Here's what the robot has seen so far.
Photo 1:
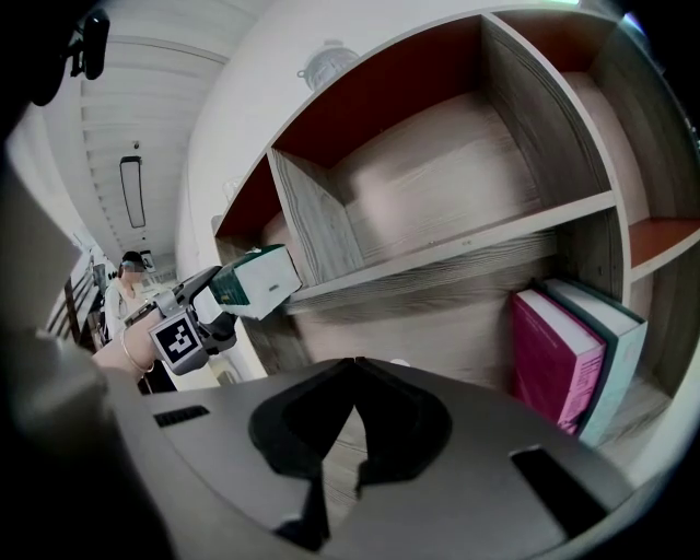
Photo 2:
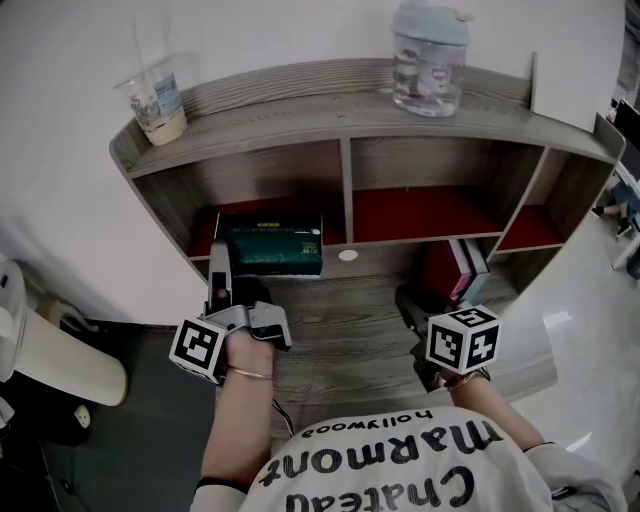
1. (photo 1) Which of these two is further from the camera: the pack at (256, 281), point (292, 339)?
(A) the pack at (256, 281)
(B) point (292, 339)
(B) point (292, 339)
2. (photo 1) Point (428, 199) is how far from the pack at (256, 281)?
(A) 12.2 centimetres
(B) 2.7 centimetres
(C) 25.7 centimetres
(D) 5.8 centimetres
(C) 25.7 centimetres
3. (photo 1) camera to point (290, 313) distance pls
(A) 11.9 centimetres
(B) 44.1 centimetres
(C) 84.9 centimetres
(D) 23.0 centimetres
(B) 44.1 centimetres
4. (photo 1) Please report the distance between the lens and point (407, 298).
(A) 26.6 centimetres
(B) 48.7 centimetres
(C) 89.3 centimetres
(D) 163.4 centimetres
(A) 26.6 centimetres
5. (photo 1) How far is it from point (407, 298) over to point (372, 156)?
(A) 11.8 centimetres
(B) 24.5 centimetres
(B) 24.5 centimetres
